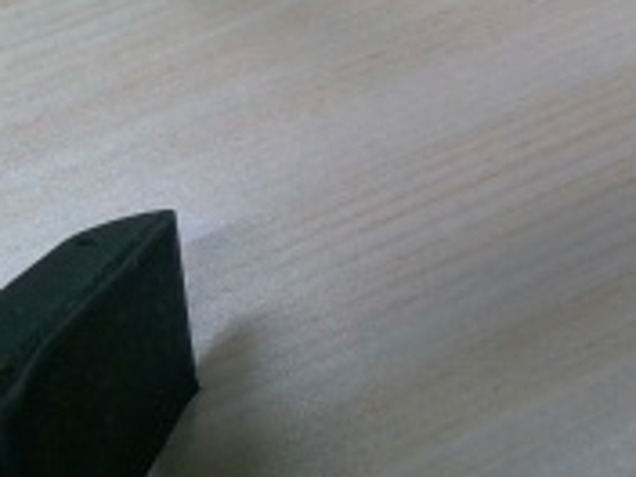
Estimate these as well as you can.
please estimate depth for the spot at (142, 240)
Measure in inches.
~3.7 inches

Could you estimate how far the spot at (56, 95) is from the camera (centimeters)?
~15.2 centimeters

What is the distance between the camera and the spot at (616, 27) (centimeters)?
~14.3 centimeters

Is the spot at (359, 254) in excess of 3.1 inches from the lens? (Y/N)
Y

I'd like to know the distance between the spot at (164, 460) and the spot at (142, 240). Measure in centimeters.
~4.1 centimeters

